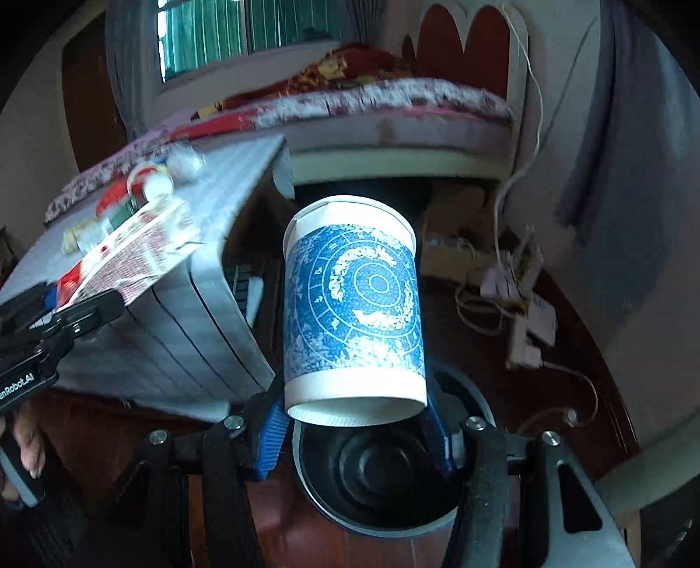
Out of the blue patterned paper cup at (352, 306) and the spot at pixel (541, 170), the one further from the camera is the spot at pixel (541, 170).
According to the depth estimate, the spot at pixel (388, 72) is 1012 mm from the camera.
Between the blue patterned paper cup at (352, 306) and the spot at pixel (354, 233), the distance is 32 mm.
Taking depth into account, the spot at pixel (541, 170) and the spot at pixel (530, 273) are 342 mm apart.
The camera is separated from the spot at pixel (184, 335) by 239 mm.
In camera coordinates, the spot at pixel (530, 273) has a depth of 648 mm.
